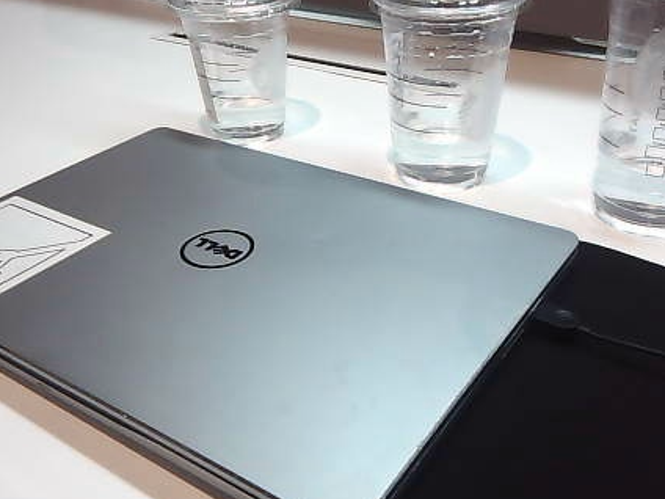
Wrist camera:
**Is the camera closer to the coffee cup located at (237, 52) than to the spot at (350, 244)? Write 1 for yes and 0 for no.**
0

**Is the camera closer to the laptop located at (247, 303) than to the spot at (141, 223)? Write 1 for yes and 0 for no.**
1

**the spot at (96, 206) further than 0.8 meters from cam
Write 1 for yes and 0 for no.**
0

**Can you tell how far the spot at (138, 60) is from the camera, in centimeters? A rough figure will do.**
75 centimeters

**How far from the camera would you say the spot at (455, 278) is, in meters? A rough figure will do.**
0.35 meters

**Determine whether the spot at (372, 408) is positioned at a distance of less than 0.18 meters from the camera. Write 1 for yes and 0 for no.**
0

